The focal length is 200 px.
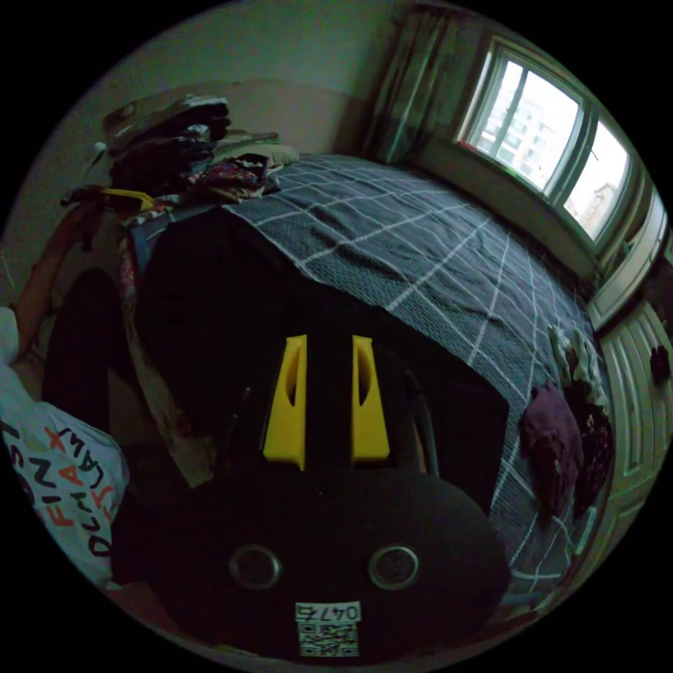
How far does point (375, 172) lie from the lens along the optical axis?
1116 mm

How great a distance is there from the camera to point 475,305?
1.715 feet

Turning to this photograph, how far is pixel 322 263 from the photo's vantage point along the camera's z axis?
0.48 metres

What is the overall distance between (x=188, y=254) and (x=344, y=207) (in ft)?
1.86

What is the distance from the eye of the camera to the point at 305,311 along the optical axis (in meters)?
0.38

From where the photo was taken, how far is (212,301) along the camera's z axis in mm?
356

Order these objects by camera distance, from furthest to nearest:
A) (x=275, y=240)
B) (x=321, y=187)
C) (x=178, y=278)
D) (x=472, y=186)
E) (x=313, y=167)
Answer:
(x=472, y=186), (x=313, y=167), (x=321, y=187), (x=275, y=240), (x=178, y=278)

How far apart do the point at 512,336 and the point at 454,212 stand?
3.122 feet

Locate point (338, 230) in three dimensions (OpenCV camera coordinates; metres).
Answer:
(0.002, -0.339, 0.568)

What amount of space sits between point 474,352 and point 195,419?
0.60 m

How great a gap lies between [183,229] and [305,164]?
1013 millimetres

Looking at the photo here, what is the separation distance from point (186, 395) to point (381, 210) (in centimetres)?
88.3

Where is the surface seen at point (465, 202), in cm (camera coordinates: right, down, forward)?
(110.8, -117.9, 125.4)

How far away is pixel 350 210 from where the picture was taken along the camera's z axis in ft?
2.15

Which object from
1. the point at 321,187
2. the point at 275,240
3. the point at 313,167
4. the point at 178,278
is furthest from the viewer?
the point at 313,167

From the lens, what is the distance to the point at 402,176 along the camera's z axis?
1227 millimetres

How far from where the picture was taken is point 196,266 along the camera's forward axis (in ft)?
1.29

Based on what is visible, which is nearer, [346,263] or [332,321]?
[332,321]

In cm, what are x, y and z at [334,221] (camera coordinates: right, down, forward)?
(-0.9, -38.9, 59.0)

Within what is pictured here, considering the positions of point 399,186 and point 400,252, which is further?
point 399,186

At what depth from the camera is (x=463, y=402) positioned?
330 millimetres

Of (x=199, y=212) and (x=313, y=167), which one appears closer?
(x=199, y=212)

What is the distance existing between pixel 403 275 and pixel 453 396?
0.34 meters
